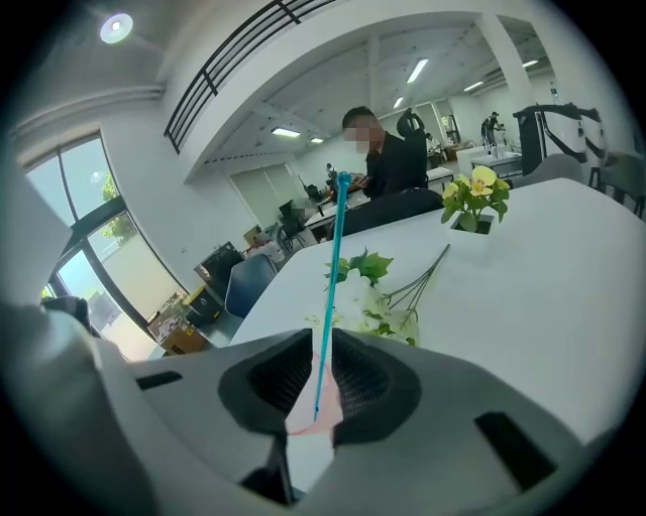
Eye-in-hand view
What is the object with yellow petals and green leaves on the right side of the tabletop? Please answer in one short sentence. It is a potted plant with yellow flowers.
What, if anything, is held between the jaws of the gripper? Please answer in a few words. A thin blue stick-like object
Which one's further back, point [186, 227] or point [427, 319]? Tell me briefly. My answer is point [186, 227].
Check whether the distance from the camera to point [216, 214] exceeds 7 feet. yes
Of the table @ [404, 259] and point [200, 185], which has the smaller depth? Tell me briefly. I'd say the table @ [404, 259].
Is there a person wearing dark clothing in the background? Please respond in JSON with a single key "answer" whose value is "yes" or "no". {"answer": "yes"}
